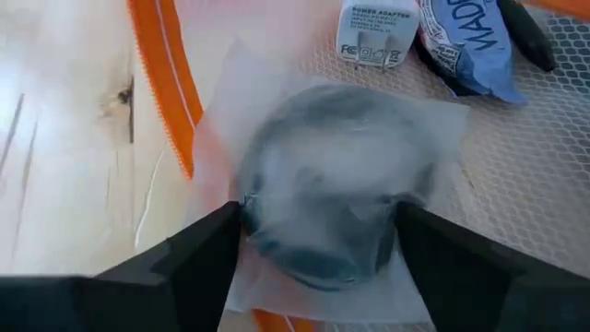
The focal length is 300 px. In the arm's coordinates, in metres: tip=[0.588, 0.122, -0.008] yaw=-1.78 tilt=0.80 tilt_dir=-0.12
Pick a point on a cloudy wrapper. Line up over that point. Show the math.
Cloudy wrapper: at (333, 184)
Where the gripper would land: (322, 217)
Gap right in the picture ~ 0.005 m
Gap up in the picture ~ 0.010 m
Picture right, in the arm's axes = (cos(yaw), sin(yaw)) = (cos(-1.78), sin(-1.78)) = (-0.208, -0.978)
Picture up, in the arm's axes = (-sin(yaw), cos(yaw)) = (0.978, -0.208)
Move = gap right * picture right + gap up * picture up = 0.005 * (-0.208, -0.978) + 0.010 * (0.978, -0.208) = (0.009, -0.007) m
Goal = tip + move = (0.588, 0.122) + (0.009, -0.007) = (0.597, 0.115) m
Distance to move = sqrt(0.009**2 + (-0.007)**2) = 0.011 m
Already lined up (within 0.02 m)? 0.011 < 0.02, so yes
